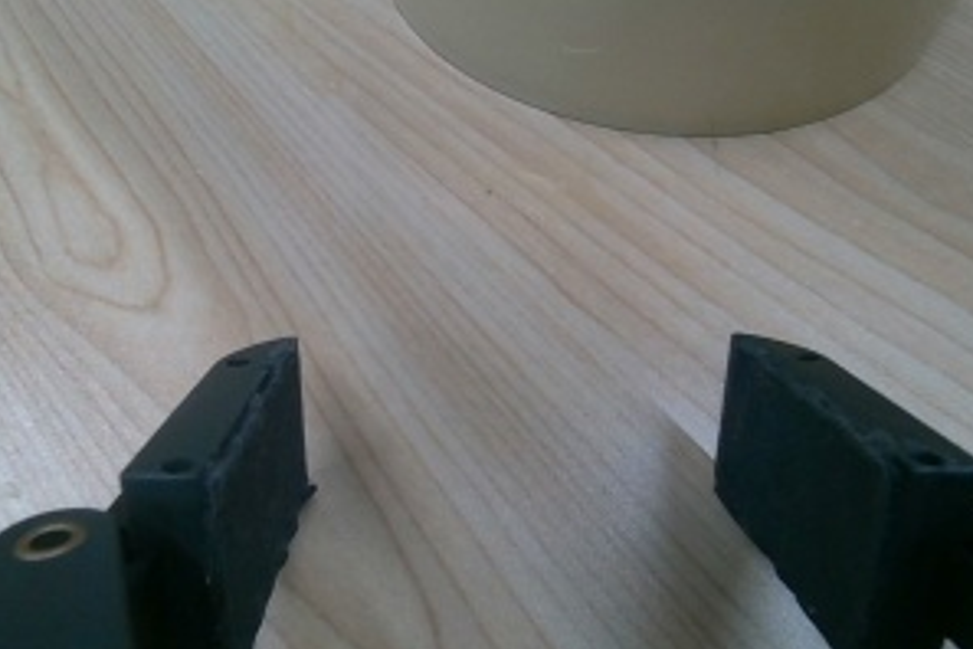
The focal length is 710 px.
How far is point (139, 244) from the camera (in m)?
0.130
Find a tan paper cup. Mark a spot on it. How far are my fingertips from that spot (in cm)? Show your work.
Where the fingertips would meet: at (507, 375), depth ≈ 11.2 cm
Tan paper cup: at (679, 37), depth ≈ 12.6 cm
Forward = object depth - fingertip depth = 12.6 - 11.2 = 1.4 cm
Right of the fingertips ≈ 3.2 cm
Down from the fingertips ≈ -5.9 cm
Distance = sqrt(forward^2 + right^2 + down^2) = sqrt(1.4^2 + 3.2^2 + (-5.9)^2) = 6.9 cm
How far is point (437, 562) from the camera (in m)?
0.100
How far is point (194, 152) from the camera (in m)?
0.141
